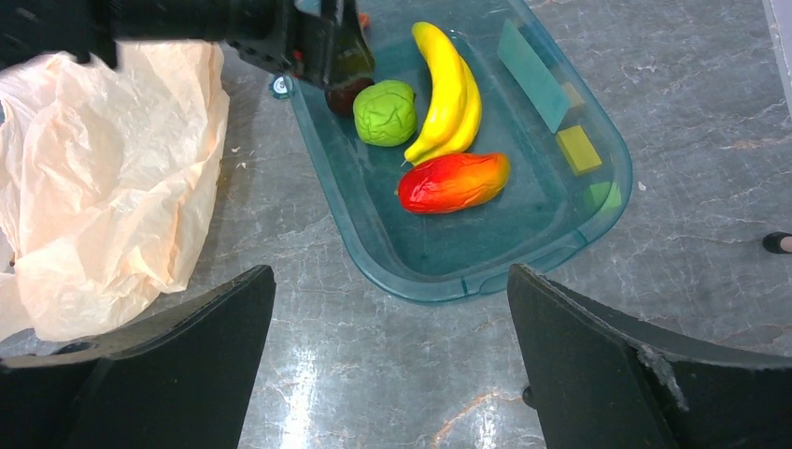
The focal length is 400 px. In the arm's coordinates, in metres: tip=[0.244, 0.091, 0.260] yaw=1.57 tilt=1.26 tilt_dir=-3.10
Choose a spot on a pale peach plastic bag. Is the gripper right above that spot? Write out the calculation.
Pale peach plastic bag: pixel (114, 135)
Going straight down, the gripper lands at: (429, 340)
Gap right in the picture ≈ -0.311 m
Gap up in the picture ≈ 0.200 m
Picture right, in the arm's axes = (cos(yaw), sin(yaw)) = (cos(1.57), sin(1.57)) = (0.001, 1.000)
Picture up, in the arm's axes = (-sin(yaw), cos(yaw)) = (-1.000, 0.001)
Move = gap right · picture right + gap up · picture up = -0.311 · (0.001, 1.000) + 0.200 · (-1.000, 0.001) = (-0.200, -0.311) m
Goal = tip + move = (0.244, 0.091) + (-0.200, -0.311) = (0.044, -0.220) m
Distance to move = √((-0.200)² + (-0.311)²) = 0.370 m
Lined up (within 0.02 m)? 0.370 ≥ 0.02, so no
